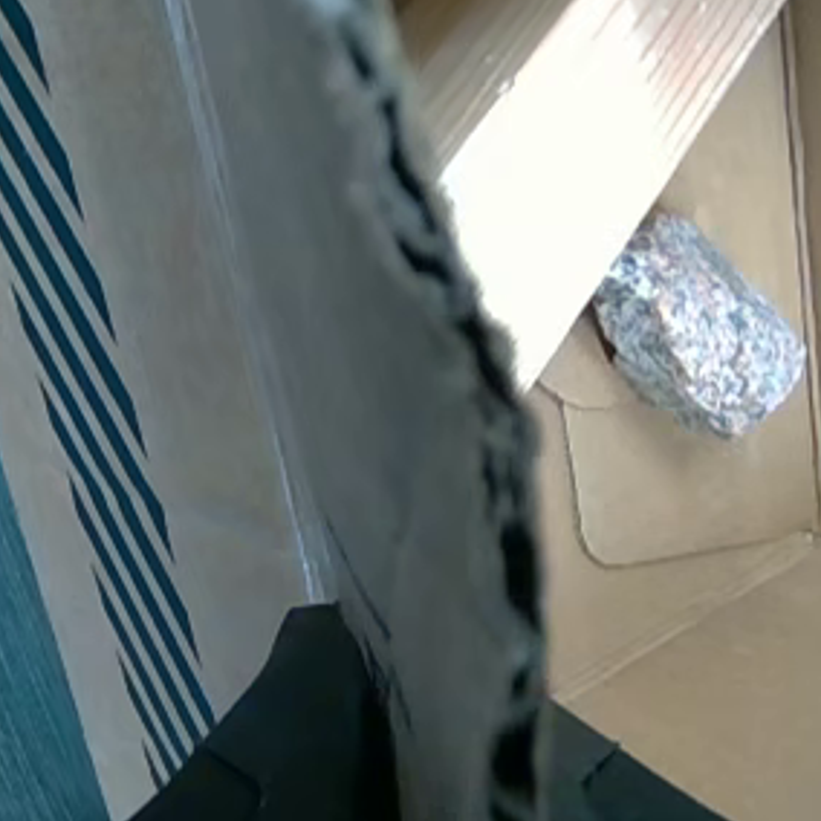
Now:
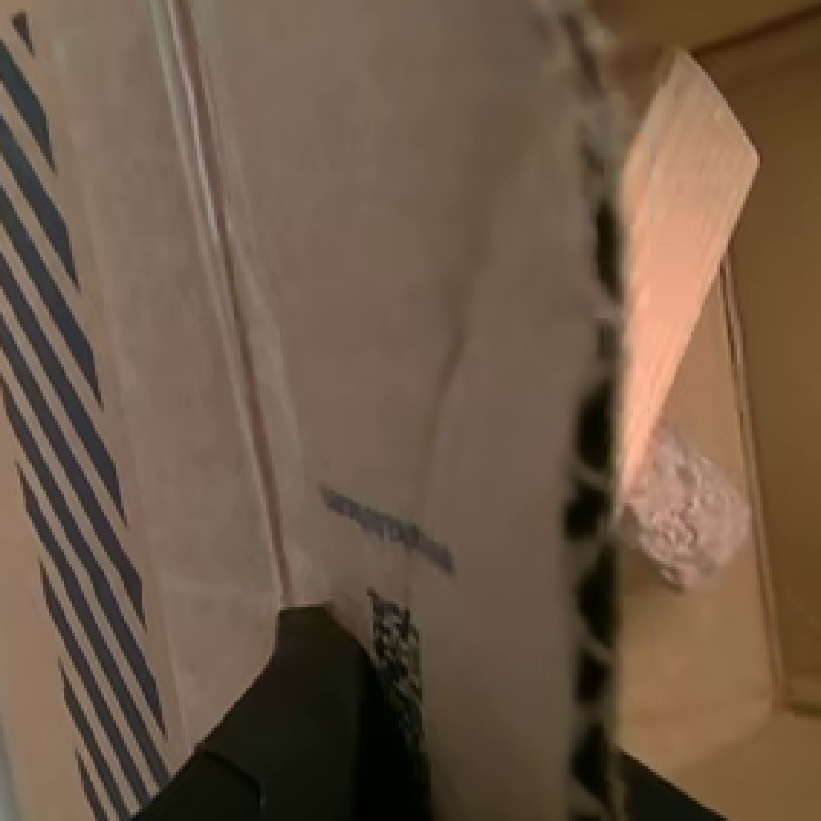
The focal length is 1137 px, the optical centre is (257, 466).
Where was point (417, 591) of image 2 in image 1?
moved
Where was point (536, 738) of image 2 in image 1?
on the gripper
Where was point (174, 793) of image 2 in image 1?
on the gripper
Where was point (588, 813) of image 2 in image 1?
on the gripper
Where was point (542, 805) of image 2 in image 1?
on the gripper
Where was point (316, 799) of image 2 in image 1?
on the gripper
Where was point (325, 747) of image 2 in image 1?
on the gripper
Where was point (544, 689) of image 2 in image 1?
on the gripper
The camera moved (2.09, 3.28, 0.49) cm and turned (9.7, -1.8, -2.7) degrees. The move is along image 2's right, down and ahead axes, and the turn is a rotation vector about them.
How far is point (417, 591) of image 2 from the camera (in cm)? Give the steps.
Same point in image 1: it moved, so can't triangulate
Estimated depth ≈ 8.0 cm
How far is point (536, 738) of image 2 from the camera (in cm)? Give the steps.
Same point in image 1: it moves with the camera, so can't triangulate
Estimated depth ≈ 6.3 cm
